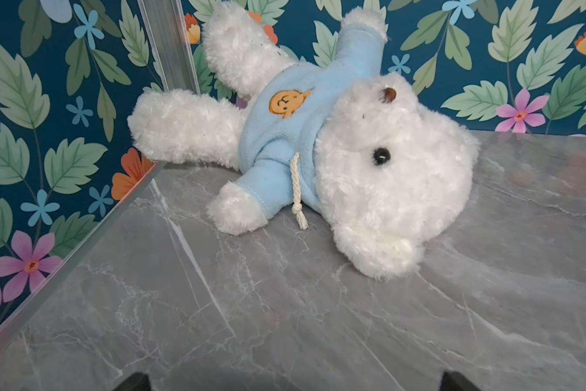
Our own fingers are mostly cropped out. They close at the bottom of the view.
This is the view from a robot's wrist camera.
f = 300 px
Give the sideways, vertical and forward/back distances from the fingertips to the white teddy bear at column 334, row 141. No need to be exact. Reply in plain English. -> 1 inch to the right, 2 inches up and 6 inches forward from the fingertips.
